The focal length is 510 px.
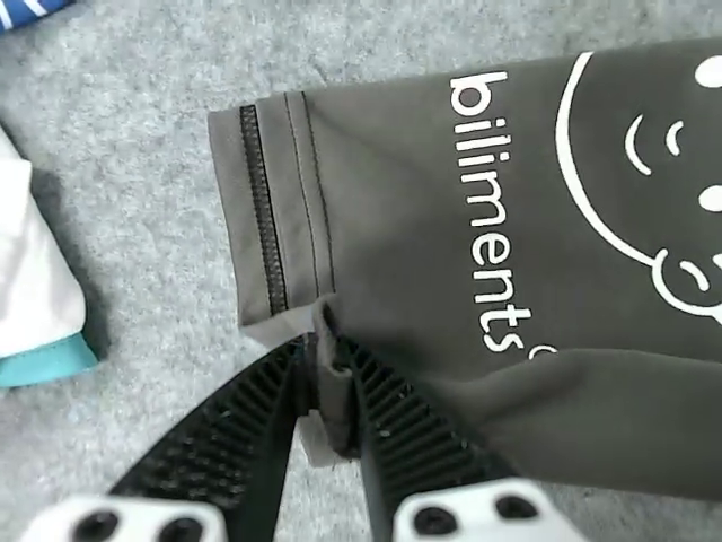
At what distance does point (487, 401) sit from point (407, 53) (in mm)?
124

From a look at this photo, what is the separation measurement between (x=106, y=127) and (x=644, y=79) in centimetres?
18.8

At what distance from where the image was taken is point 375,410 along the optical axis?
3.93 inches

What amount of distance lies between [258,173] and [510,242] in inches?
3.32

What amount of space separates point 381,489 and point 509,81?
0.131 m

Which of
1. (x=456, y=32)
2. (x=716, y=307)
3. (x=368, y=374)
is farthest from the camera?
(x=456, y=32)

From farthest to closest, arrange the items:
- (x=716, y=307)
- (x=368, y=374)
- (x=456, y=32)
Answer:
(x=456, y=32) > (x=716, y=307) > (x=368, y=374)

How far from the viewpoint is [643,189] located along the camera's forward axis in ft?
0.500

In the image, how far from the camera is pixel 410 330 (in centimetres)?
16.0

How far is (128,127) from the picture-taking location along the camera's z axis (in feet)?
0.655

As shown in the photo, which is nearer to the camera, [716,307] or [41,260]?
[716,307]

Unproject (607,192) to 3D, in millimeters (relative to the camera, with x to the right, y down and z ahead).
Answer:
(78, -22, 155)

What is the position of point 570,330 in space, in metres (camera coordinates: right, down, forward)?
(0.066, 0.019, 0.154)

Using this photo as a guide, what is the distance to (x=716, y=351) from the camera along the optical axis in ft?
0.481

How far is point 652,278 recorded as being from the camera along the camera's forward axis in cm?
15.2

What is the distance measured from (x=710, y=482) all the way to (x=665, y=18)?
15.1 centimetres

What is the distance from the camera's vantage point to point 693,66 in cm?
15.0

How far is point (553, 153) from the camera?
0.520 feet

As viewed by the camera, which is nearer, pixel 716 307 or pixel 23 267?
pixel 716 307

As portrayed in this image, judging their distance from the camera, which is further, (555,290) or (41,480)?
(41,480)

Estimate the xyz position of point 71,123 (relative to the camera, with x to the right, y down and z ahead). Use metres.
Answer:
(-0.108, -0.055, 0.202)

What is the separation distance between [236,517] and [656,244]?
138mm

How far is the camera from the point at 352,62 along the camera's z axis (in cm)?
19.1
